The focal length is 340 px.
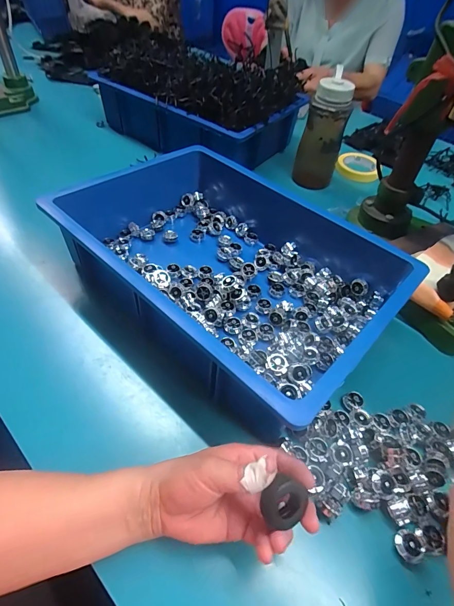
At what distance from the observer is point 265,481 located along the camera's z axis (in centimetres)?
25.5

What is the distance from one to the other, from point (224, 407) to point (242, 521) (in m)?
0.121

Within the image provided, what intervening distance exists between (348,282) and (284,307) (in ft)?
0.405

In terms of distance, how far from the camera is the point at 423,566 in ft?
1.029

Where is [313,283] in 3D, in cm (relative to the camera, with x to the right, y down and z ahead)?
(13.7, -3.2, 53.8)

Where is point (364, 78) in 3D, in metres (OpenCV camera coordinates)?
(0.547, -0.893, 1.345)

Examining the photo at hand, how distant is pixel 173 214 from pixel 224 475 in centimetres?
50.3

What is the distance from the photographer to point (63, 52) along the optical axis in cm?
148.0

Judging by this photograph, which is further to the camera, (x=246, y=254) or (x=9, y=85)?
(x=9, y=85)

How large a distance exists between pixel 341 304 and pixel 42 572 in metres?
0.451

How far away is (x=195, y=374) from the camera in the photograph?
0.409 metres

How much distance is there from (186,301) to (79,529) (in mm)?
270

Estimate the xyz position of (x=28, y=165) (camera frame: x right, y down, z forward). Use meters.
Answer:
(-0.703, -0.486, 1.196)

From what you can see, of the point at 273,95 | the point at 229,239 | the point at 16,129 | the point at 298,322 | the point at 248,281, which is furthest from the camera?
the point at 16,129

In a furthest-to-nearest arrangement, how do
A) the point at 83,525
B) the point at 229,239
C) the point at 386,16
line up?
1. the point at 386,16
2. the point at 229,239
3. the point at 83,525

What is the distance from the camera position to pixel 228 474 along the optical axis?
26.8 centimetres

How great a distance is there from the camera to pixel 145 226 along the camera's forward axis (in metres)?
0.622

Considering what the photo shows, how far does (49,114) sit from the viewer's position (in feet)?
3.549

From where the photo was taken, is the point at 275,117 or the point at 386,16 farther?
the point at 386,16

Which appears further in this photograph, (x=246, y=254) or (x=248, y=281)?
(x=246, y=254)

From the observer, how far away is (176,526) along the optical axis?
0.281 m

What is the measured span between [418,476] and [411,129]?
0.487 m

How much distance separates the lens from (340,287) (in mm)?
533
